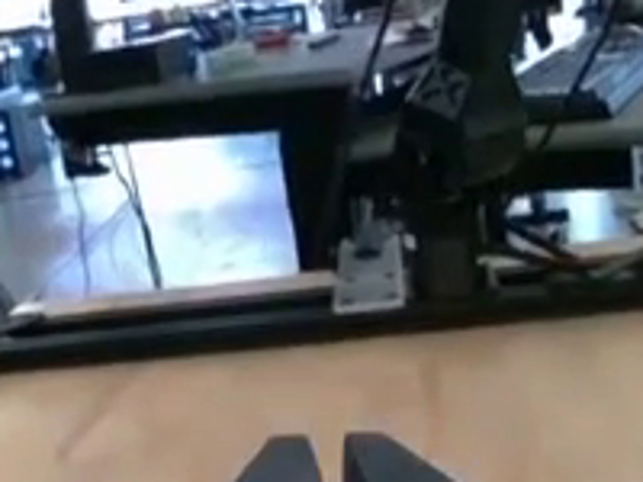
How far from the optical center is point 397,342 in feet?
2.36

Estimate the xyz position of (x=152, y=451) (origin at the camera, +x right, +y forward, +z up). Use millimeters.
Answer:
(-100, 601, -124)

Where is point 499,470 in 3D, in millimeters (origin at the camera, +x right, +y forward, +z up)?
(88, 530, -116)

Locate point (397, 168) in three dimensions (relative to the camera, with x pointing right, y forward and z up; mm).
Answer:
(49, 724, 49)

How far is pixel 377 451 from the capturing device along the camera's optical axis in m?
0.10

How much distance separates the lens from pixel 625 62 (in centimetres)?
123.0

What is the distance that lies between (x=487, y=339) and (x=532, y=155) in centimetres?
32.7

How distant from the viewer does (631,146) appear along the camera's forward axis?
971mm

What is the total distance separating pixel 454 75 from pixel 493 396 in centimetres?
21.0

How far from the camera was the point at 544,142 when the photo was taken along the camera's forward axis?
977mm

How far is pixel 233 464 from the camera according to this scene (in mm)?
569

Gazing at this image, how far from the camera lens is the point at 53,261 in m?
3.45

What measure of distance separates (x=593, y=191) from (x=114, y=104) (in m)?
0.56

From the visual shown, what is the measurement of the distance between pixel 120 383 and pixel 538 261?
30.9 centimetres

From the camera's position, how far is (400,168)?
2.375ft

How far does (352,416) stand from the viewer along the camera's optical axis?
0.61 m
